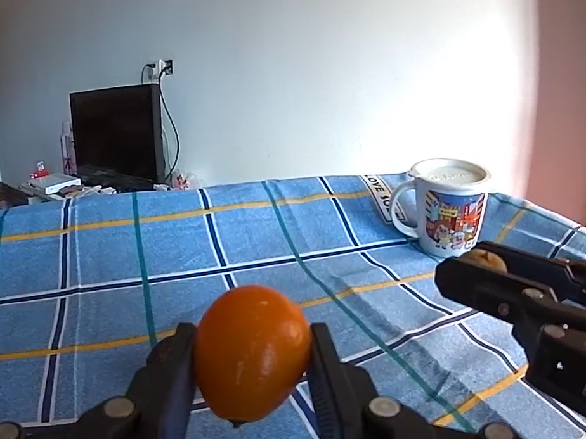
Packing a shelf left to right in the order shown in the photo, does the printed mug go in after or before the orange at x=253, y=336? after
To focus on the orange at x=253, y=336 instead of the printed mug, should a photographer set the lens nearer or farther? nearer
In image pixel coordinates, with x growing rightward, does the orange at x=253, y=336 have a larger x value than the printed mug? no
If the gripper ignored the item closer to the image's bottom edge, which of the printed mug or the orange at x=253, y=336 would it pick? the printed mug
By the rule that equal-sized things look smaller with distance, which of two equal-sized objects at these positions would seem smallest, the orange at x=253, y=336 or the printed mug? the printed mug
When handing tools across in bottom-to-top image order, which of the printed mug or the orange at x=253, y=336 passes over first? the orange
